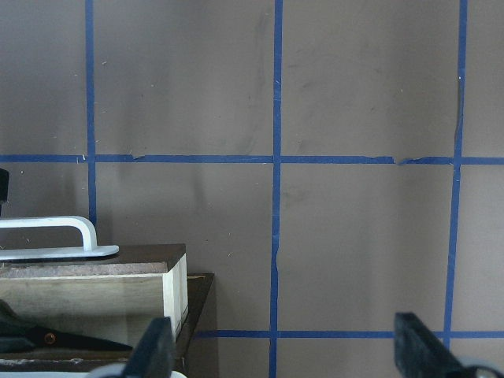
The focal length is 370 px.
Question: How much should the hand move in the plane at right angles to the fingers to point right at the scissors at pixel [20, 335]? Report lengths in cm. Just the number. Count right and down as positive.
Answer: (-23.6, +9.9)

Question: Looking at this photo, what's the depth of the scissors at pixel [20, 335]? Report lengths in cm. Just the number.
Answer: 34.6

